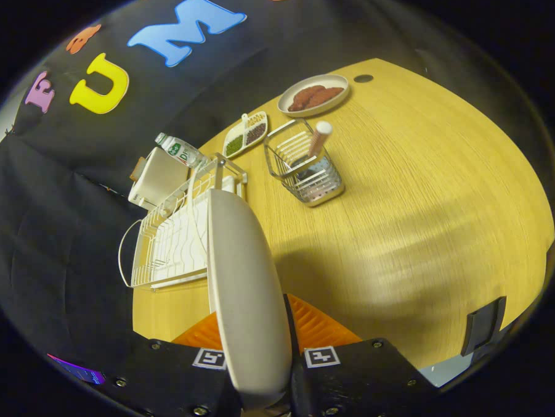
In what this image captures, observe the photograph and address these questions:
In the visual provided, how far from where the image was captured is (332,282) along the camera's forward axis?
23.9 cm

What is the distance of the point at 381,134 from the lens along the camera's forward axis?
302mm

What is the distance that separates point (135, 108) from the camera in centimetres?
55.9

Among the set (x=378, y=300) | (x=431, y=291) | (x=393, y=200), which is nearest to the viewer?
(x=431, y=291)

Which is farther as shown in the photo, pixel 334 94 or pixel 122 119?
pixel 122 119

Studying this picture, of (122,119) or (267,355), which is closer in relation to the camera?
(267,355)

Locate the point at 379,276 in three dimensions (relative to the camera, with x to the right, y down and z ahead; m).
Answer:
(0.123, 0.091, 0.208)

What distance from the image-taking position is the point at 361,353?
0.057 meters

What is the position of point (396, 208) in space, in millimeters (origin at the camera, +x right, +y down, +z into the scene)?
(158, -2, 235)

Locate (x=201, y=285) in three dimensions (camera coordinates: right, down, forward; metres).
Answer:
(-0.165, 0.190, 0.386)

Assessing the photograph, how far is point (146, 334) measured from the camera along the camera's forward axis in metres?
0.452

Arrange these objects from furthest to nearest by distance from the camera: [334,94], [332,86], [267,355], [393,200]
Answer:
[332,86]
[334,94]
[393,200]
[267,355]

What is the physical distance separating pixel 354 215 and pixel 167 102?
0.779 m

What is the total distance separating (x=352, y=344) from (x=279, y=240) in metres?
0.263

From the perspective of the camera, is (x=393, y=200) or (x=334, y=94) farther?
(x=334, y=94)

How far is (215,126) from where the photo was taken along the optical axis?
2.416 feet

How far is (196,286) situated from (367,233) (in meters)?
0.369

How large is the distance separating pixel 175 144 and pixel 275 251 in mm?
444

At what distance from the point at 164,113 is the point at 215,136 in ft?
0.821

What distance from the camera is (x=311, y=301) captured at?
24.0cm

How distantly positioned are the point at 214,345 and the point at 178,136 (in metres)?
0.881

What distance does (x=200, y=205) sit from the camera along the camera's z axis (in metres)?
0.488

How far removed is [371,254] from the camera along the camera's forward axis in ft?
0.750
